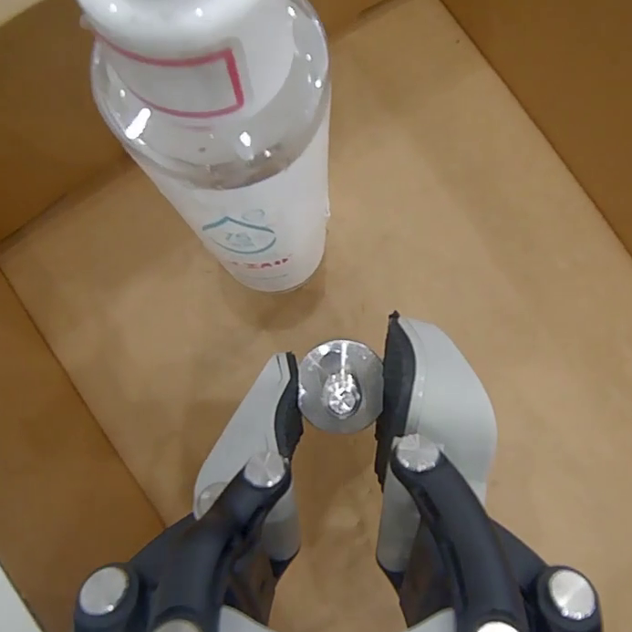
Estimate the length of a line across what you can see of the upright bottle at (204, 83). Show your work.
Physical size ≈ 3.9 cm
Edge pixels: (96, 106), (329, 58)
Apparent size = √((329 - 96)² + (106 - 58)²) = 238 px
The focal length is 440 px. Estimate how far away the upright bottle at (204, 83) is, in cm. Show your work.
Distance from the camera = focal length · physical size / apparent size = 440 · 3.9 / 238 = 7.2 cm
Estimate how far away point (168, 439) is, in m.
0.154
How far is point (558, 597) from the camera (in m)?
0.068
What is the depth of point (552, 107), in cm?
15.6
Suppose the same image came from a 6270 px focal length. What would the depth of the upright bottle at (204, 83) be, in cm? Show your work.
Distance from the camera = focal length · physical size / apparent size = 6270 · 3.9 / 238 = 102.7 cm
